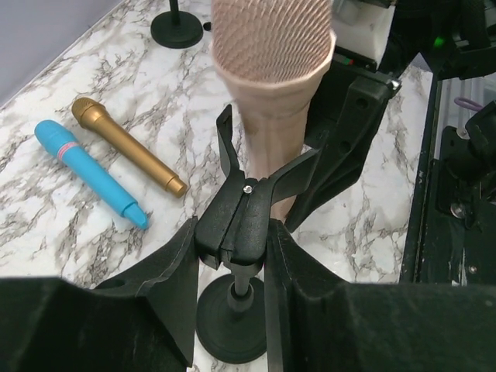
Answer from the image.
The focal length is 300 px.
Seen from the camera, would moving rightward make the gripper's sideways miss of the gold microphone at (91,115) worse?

yes

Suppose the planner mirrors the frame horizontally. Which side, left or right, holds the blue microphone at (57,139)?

right

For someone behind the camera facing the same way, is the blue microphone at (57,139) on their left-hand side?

yes

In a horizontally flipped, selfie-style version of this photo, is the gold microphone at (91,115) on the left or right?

right

